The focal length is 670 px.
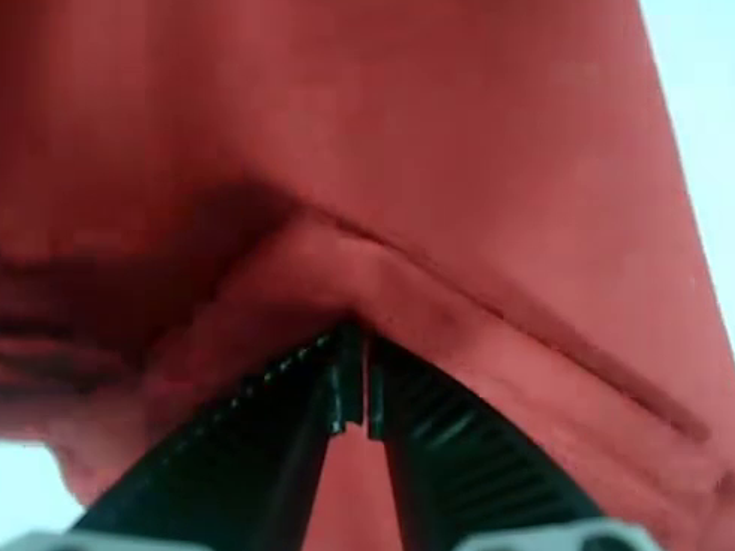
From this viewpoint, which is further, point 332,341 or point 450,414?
point 332,341

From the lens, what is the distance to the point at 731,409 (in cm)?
15.8

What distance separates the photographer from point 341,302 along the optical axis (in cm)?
13.6

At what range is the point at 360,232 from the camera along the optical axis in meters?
0.14

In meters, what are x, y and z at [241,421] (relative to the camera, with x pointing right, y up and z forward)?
(-0.019, -0.022, 0.105)

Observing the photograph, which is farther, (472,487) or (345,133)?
(345,133)

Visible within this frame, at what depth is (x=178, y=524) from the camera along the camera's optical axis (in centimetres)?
8.5

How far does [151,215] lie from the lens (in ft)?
0.42

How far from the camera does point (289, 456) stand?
0.10m

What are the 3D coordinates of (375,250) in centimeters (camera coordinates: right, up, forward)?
(0.2, 0.5, 13.7)

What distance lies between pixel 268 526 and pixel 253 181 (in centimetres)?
6.7

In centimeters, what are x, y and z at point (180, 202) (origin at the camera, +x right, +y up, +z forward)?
(-3.6, 1.4, 13.0)

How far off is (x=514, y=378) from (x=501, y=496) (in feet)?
0.20

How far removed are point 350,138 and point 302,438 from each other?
0.202ft

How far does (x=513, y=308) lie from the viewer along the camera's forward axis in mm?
145

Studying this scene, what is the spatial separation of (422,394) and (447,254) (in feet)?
0.13

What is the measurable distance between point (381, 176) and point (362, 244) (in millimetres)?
14

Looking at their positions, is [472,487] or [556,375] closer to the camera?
[472,487]

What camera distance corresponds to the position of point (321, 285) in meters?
0.13

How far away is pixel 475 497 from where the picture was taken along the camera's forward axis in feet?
0.29

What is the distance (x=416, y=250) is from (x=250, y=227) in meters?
0.03
